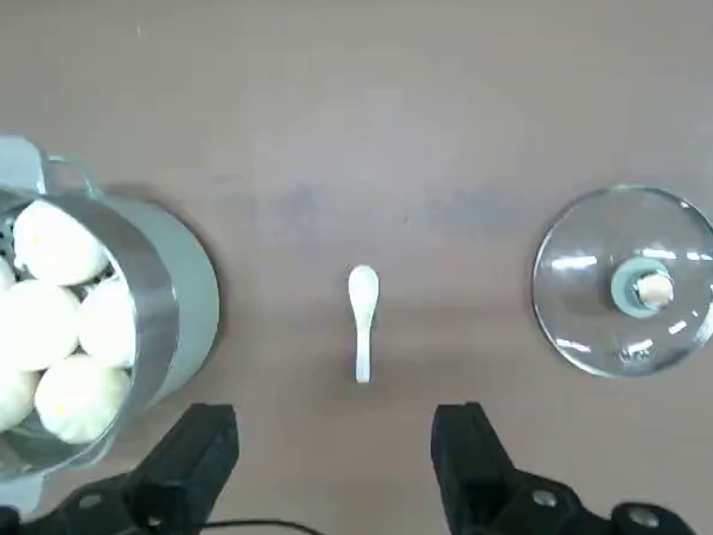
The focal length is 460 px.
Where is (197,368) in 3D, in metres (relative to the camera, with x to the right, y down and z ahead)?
(-0.188, 0.119, 0.546)

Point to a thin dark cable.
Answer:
(269,523)

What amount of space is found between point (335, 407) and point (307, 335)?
9.8cm

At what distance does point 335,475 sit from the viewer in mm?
582

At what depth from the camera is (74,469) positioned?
594 millimetres

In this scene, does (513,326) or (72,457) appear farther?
(513,326)

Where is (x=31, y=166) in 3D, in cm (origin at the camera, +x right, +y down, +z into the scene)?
(-26.3, -8.2, 37.5)

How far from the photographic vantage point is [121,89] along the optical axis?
0.55 m

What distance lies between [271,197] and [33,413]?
326 mm

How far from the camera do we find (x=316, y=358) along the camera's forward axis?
0.57 metres

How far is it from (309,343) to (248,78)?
327mm

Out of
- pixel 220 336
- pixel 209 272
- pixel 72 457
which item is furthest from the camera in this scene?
pixel 220 336

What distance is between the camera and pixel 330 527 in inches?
23.14

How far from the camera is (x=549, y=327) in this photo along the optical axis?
0.56 meters

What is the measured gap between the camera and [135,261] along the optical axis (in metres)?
0.39

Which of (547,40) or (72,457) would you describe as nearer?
(72,457)

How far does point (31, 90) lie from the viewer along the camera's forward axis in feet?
1.82

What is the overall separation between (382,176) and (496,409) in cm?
32.4
